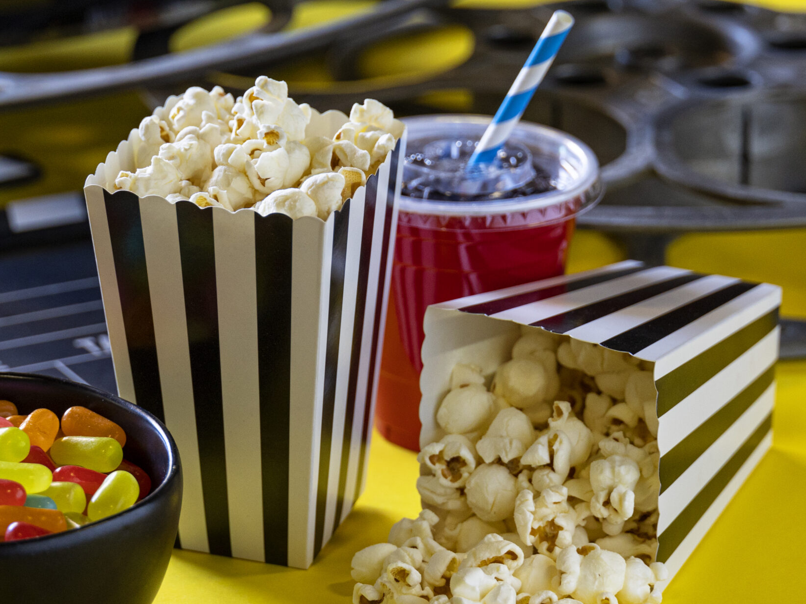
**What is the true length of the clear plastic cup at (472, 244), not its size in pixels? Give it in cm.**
Approximately 13.2 cm.

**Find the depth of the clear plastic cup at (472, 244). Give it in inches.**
The clear plastic cup at (472, 244) sits about 28.8 in away.

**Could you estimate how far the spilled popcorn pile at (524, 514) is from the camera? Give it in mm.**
About 660 mm.

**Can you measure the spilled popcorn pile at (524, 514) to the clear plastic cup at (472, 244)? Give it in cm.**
They're about 12.0 cm apart.

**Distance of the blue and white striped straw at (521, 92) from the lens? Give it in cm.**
Somewhere near 72.4 cm.

